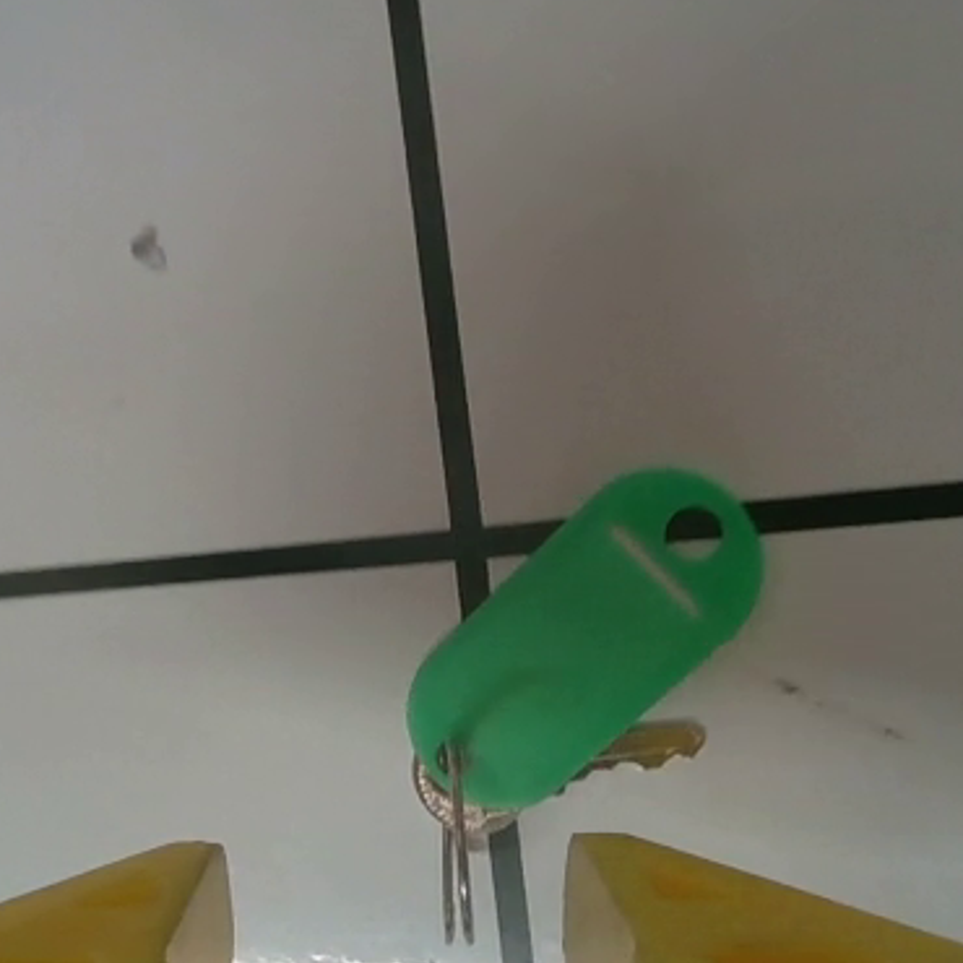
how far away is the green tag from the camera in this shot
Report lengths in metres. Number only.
0.119

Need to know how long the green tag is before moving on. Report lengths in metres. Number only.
0.048

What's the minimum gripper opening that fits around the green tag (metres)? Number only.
0.022

